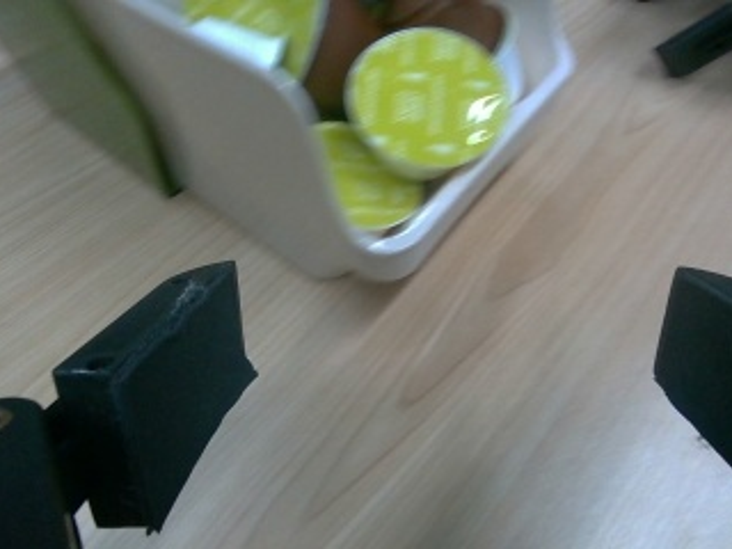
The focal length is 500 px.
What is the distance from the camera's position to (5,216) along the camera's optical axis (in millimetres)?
262

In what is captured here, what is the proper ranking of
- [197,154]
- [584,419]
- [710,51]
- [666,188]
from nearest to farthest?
[584,419] < [197,154] < [666,188] < [710,51]

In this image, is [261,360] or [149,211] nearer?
[261,360]

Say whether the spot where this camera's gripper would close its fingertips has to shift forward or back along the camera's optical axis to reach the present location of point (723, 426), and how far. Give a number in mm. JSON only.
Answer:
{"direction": "back", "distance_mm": 39}

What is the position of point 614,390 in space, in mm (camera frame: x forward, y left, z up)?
(180, -94, -44)

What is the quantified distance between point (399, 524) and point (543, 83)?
0.17 meters

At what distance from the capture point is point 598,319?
19.6 centimetres

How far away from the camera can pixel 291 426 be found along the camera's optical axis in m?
0.19

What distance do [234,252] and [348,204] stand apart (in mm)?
81

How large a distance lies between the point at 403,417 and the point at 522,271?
0.269 ft

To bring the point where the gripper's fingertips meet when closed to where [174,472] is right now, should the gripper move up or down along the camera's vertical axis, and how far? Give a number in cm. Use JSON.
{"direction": "down", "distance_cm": 2.1}

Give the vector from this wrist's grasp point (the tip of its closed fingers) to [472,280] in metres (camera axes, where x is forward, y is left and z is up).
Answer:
(0.100, -0.028, 0.005)

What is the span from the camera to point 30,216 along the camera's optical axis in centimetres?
26.0

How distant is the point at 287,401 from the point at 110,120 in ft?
0.46

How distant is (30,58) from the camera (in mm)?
240

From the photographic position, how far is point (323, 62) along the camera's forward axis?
18.2 cm

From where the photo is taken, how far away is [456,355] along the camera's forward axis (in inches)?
7.65

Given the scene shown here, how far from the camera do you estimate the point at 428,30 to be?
0.570ft

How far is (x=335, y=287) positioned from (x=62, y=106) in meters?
0.18

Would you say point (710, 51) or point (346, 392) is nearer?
point (346, 392)

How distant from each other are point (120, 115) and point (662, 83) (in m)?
0.28

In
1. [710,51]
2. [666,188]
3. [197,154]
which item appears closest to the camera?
[197,154]

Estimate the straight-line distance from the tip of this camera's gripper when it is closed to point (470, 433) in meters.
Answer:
0.08

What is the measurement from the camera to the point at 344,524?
0.17 meters

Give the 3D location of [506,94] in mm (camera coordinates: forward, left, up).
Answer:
(169, -49, 62)

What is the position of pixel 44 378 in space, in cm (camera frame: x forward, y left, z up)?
(20.8, 12.8, -4.2)
